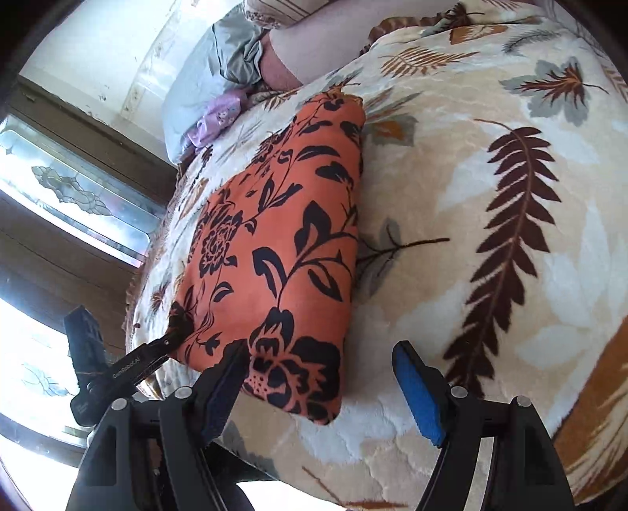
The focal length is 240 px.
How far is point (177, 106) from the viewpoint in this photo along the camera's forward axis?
731 millimetres

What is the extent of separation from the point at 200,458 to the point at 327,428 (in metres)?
0.11

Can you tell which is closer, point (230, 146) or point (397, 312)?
point (397, 312)

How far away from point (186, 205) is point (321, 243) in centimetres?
61.8

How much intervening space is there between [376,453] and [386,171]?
21.7 centimetres

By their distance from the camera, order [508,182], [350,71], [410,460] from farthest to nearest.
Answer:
1. [350,71]
2. [508,182]
3. [410,460]

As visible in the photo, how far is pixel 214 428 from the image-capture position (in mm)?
64

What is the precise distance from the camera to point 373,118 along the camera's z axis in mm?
259

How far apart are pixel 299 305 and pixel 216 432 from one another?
7.5cm

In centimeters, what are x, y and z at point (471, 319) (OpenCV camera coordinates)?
(8.5, 3.3, 10.7)

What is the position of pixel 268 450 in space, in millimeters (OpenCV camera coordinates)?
(-39, 157, 148)

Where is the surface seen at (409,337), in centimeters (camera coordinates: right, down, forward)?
(5.5, 4.6, 12.5)

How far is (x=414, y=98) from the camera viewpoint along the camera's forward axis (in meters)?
0.23

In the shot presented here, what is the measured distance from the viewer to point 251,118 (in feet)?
1.92

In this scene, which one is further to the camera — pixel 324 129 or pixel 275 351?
pixel 324 129

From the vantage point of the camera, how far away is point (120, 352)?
0.77 metres

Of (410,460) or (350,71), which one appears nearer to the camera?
(410,460)

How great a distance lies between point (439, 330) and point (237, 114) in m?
0.74

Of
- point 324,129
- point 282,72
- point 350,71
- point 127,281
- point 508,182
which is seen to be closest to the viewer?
point 508,182

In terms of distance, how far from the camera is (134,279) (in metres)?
0.66

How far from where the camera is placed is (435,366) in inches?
4.25

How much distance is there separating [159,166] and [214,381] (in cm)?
144.1

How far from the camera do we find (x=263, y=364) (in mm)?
118
